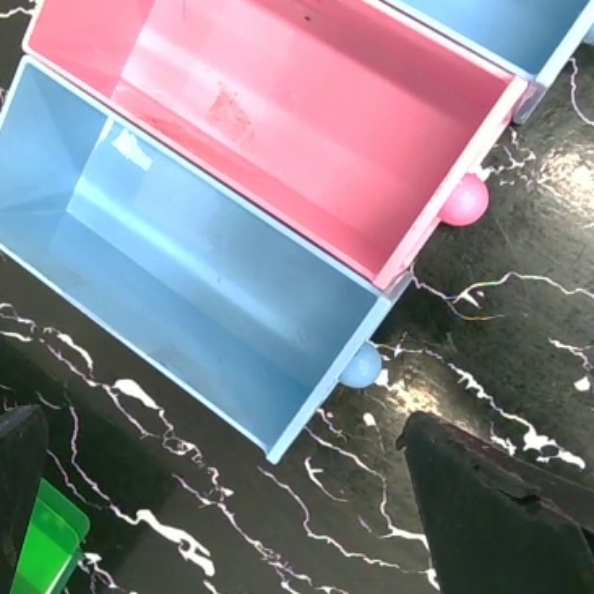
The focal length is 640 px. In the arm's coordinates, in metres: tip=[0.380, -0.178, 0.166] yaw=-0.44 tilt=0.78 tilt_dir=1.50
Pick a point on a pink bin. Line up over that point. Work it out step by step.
Pink bin: pixel (279, 90)
Going straight down, the gripper lands at: (339, 334)
Error right in the picture ≈ -0.030 m
Error up in the picture ≈ 0.108 m
Picture right, in the arm's axes = (cos(yaw), sin(yaw)) = (cos(-0.44), sin(-0.44)) = (0.905, -0.426)
Picture up, in the arm's axes = (-sin(yaw), cos(yaw)) = (0.426, 0.905)
Move = error right · picture right + error up · picture up = -0.030 · (0.905, -0.426) + 0.108 · (0.426, 0.905) = (0.019, 0.111) m
Target = tip + move = (0.380, -0.178) + (0.019, 0.111) = (0.399, -0.067) m
Distance to move = √(0.019² + 0.111²) = 0.113 m
Lined up to begin with (within 0.02 m)? 0.113 ≥ 0.02, so no
